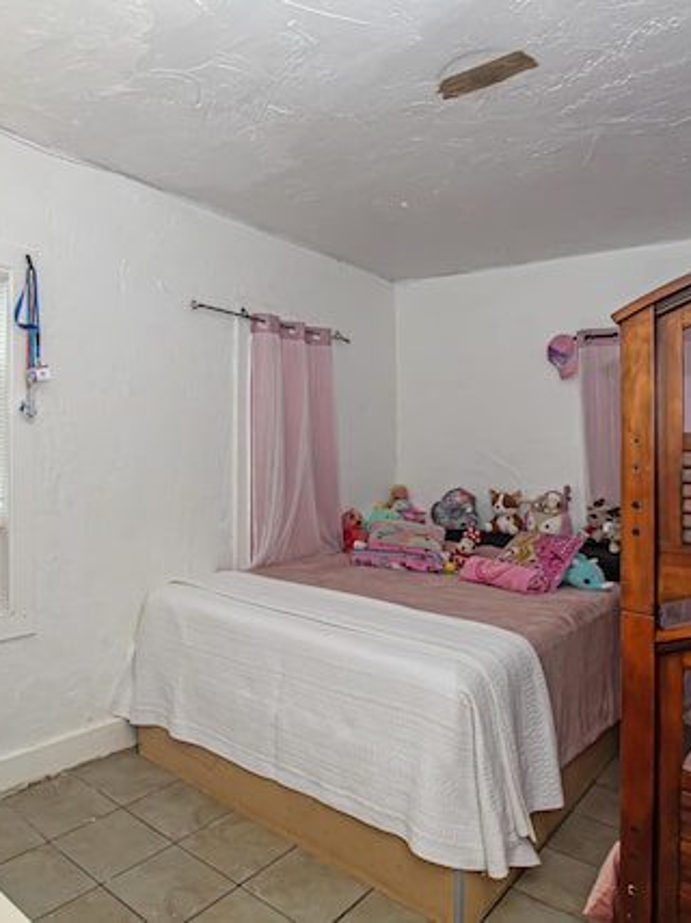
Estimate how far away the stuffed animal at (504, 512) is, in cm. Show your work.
Edge pixels: (507, 490), (507, 536)
Physical span ≈ 27.0 cm
Span in the image = 536 - 490 = 46 px
Focal length ≈ 650 px
Distance = focal length × physical span / span in the image = 650 × 27.0 / 46 = 381.5 cm
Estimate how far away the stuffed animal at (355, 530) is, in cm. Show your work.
Edge pixels: (348, 509), (352, 550)
Physical span ≈ 24.9 cm
Span in the image = √((352 - 348)² + (550 - 509)²) = 41 px
Distance = focal length × physical span / span in the image = 650 × 24.9 / 41 = 394.8 cm
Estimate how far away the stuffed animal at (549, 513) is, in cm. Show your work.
Edge pixels: (565, 485), (565, 534)
Physical span ≈ 28.0 cm
Span in the image = 534 - 485 = 49 px
Distance = focal length × physical span / span in the image = 650 × 28.0 / 49 = 371.4 cm
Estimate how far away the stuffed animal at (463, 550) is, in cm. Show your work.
Edge pixels: (475, 527), (451, 573)
Physical span ≈ 28.3 cm
Span in the image = √((475 - 451)² + (573 - 527)²) = 52 px
Distance = focal length × physical span / span in the image = 650 × 28.3 / 52 = 353.8 cm
